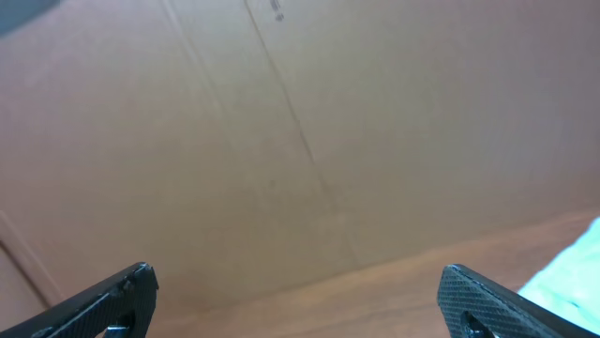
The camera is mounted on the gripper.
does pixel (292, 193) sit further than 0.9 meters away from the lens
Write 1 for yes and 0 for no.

0

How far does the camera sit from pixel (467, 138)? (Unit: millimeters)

about 558 millimeters

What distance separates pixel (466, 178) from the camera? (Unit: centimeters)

about 57.4 centimeters

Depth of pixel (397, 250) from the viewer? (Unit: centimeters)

about 63.4 centimeters

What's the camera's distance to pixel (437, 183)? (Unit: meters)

about 0.587 meters

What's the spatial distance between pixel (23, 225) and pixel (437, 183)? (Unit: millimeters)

about 1041 millimeters

